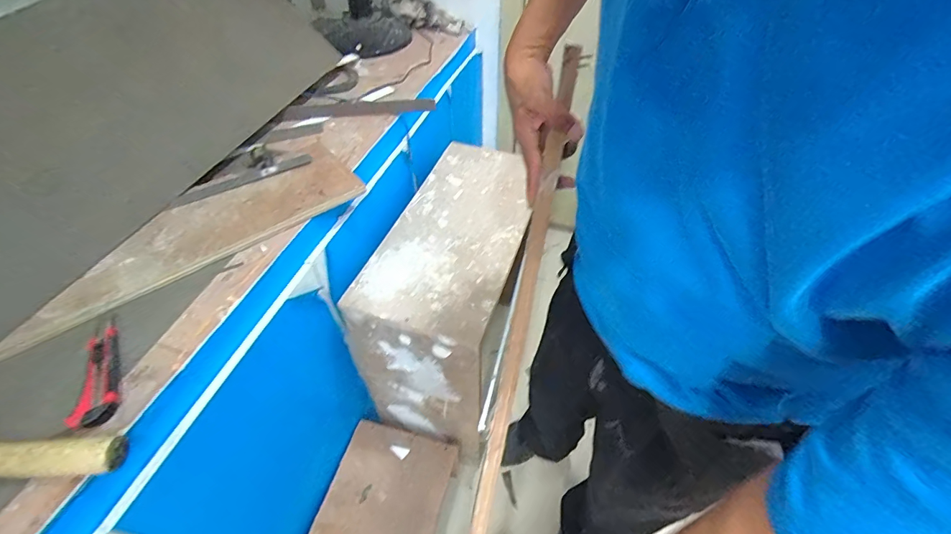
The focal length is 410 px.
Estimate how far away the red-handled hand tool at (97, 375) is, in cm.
52.9
